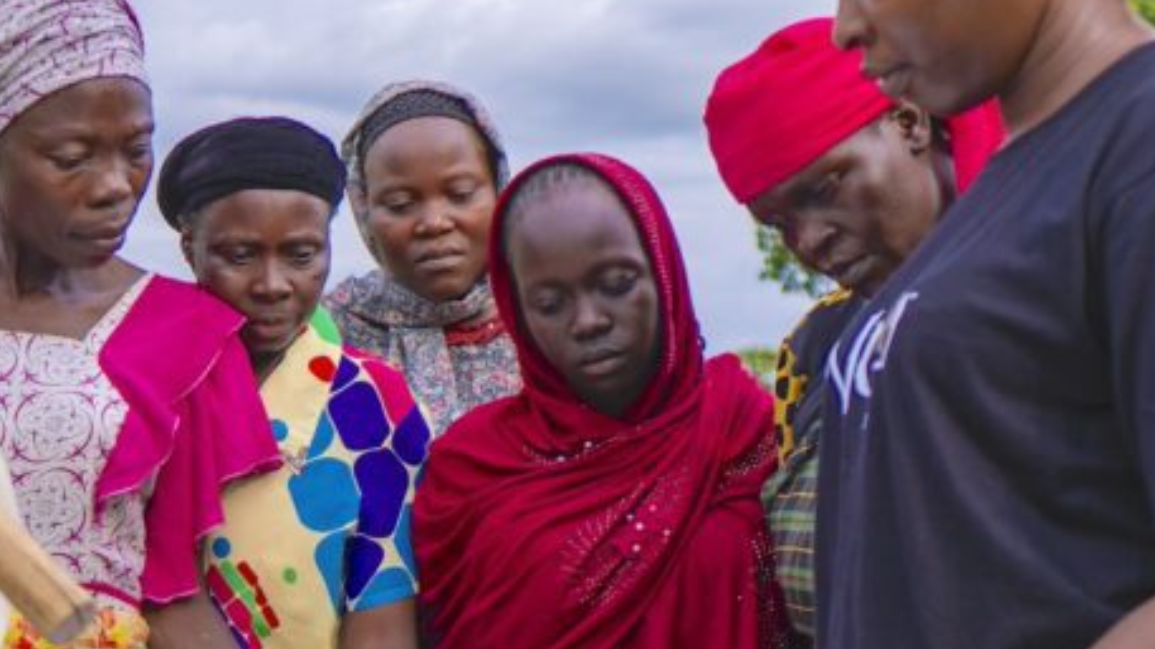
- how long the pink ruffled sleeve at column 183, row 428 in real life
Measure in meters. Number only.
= 0.33
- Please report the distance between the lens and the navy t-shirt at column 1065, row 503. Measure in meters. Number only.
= 1.59
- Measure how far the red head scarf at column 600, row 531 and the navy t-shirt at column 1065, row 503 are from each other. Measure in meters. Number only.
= 0.92
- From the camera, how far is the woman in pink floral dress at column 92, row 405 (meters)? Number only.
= 2.45
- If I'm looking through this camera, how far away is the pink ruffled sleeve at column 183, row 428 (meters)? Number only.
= 2.54
